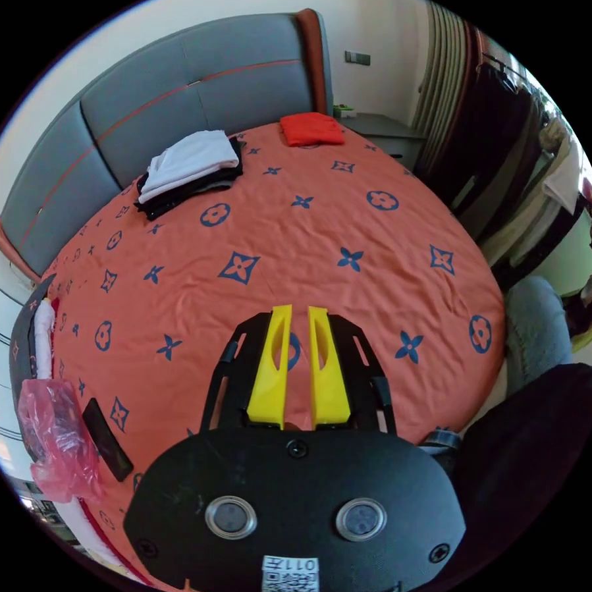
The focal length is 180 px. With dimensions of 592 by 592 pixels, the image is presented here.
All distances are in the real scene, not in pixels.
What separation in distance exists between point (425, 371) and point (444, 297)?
0.408ft

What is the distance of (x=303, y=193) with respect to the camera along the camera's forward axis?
1.141 ft

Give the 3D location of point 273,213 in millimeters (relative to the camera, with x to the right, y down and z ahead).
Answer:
(-42, -158, 331)

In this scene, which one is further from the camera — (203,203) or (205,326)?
(203,203)

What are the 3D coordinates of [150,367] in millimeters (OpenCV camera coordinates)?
(-230, 109, 223)

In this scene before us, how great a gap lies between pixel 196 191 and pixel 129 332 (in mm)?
342

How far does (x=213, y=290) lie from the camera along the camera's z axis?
272 millimetres

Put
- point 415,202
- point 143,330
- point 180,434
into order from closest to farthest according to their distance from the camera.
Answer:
point 180,434
point 143,330
point 415,202

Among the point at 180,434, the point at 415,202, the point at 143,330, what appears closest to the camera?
the point at 180,434

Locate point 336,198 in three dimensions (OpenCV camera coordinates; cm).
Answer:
(8.0, -19.4, 33.6)

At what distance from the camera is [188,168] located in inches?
13.24

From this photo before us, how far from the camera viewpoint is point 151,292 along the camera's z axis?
277 mm

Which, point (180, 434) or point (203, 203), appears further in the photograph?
point (203, 203)

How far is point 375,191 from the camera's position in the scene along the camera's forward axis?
343 millimetres

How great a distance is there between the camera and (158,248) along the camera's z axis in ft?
1.051

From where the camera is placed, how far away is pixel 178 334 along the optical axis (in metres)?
0.245

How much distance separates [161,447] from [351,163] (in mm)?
693

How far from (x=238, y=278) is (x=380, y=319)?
0.714ft

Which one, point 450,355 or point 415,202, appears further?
point 415,202

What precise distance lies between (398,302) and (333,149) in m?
0.462

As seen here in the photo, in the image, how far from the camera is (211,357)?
23.0 cm

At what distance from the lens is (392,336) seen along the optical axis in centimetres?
22.8

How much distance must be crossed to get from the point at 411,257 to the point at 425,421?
0.254 m
